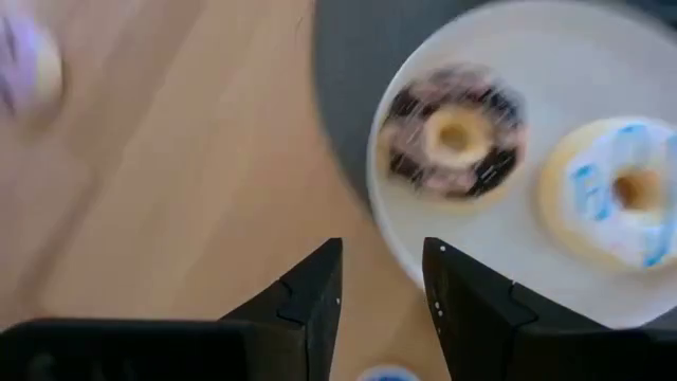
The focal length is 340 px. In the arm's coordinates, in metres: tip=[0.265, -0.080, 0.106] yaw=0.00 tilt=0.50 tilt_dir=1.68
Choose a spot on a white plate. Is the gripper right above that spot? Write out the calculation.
White plate: at (582, 54)
Spot straight below the gripper: (369, 249)
Error right in the image ≈ 0.133 m
Error up in the image ≈ 0.118 m
Image right, in the arm's axes = (cos(yaw), sin(yaw)) = (cos(0.00), sin(0.00)) = (1.000, 0.000)
Image up, in the arm's axes = (-sin(yaw), cos(yaw)) = (0.000, 1.000)
Move = error right × image right + error up × image up = 0.133 × (1.000, 0.000) + 0.118 × (0.000, 1.000) = (0.133, 0.118) m
Goal = tip + move = (0.265, -0.080) + (0.133, 0.118) = (0.398, 0.038) m
Length of the move = √(0.133² + 0.118²) = 0.178 m
Lined up (within 0.02 m)? 0.178 ≥ 0.02, so no
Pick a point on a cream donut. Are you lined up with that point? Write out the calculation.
Cream donut: at (607, 186)
Spot straight below the gripper: (369, 249)
Error right in the image ≈ 0.135 m
Error up in the image ≈ 0.035 m
Image right, in the arm's axes = (cos(yaw), sin(yaw)) = (cos(0.00), sin(0.00)) = (1.000, 0.000)
Image up, in the arm's axes = (-sin(yaw), cos(yaw)) = (0.000, 1.000)
Move = error right × image right + error up × image up = 0.135 × (1.000, 0.000) + 0.035 × (0.000, 1.000) = (0.135, 0.035) m
Goal = tip + move = (0.265, -0.080) + (0.135, 0.035) = (0.400, -0.045) m
Length of the move = √(0.135² + 0.035²) = 0.139 m
Lined up (within 0.02 m)? 0.139 ≥ 0.02, so no
